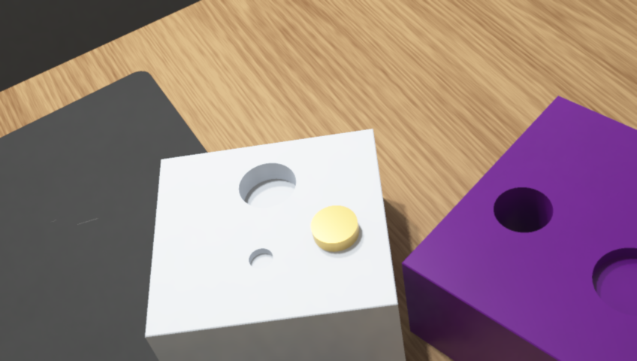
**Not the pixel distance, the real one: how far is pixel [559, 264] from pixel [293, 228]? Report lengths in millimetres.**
132

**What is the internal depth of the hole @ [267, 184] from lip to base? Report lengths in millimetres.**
14

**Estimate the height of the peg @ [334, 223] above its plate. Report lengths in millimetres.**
7

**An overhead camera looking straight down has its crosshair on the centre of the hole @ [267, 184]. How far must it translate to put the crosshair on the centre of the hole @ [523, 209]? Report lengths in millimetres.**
135

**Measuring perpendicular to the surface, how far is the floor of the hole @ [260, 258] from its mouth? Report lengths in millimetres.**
4

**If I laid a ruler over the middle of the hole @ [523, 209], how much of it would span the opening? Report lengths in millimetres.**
29

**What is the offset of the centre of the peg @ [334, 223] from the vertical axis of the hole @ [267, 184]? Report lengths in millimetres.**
52

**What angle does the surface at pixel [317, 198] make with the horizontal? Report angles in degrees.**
0

